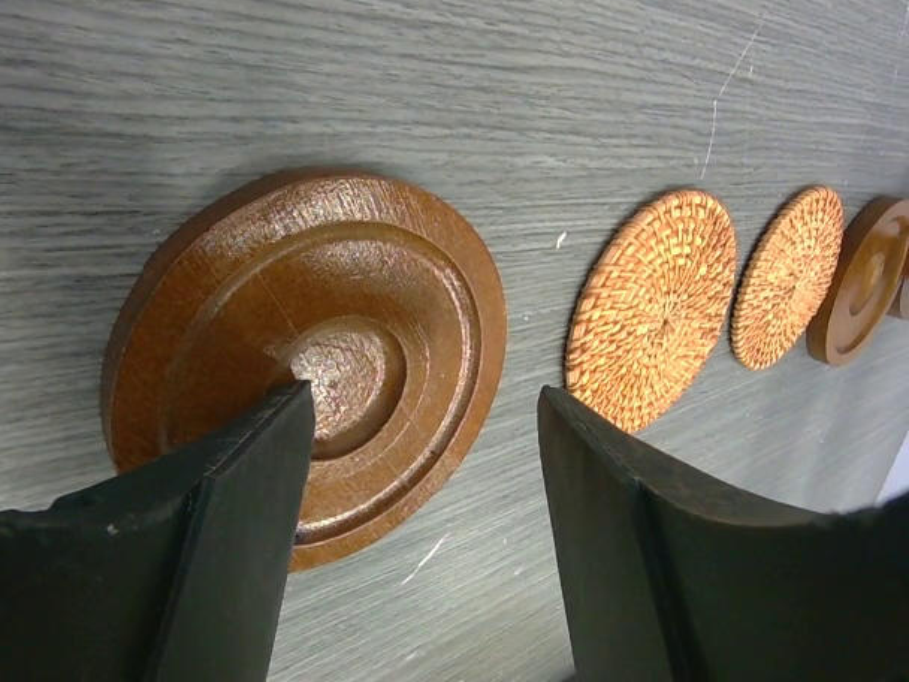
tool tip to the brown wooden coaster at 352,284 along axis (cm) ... 1.5
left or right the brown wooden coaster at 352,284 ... left
